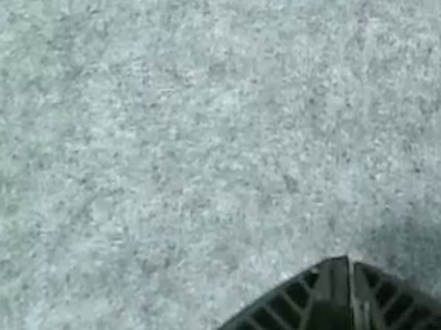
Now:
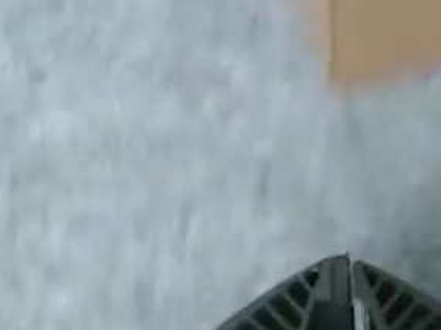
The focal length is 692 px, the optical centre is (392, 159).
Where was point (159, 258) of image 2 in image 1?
[332, 76]
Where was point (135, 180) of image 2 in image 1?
out of view
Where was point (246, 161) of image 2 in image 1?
out of view
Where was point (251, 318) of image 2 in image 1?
on the gripper
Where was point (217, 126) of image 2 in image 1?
out of view
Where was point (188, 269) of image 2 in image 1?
[365, 91]
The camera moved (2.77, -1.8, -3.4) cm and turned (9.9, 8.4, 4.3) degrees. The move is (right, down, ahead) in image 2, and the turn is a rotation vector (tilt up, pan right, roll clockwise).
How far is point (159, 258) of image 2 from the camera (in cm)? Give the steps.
Match in image 1: (332, 76)
Lens distortion: small
Corrected for the turn = (332, 76) rotated by (-9.9, -8.4, -4.3) degrees = (226, 204)
Parallax in x = 226 − 159 = 67 px
Pixels from centre = 226 − 392 = -166 px
Depth = (focal length × move right − pixels from centre × move ahead) ÷ parallax = (692 × 2.77 − (-166) × (-3.4)) ÷ 67 = (1916.84 − 564.4) ÷ 67 = 1352.44 ÷ 67 = 20.2 cm
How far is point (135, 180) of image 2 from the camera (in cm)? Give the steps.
Match in image 1: out of view, so can't triangulate
Depth ≈ 21.4 cm
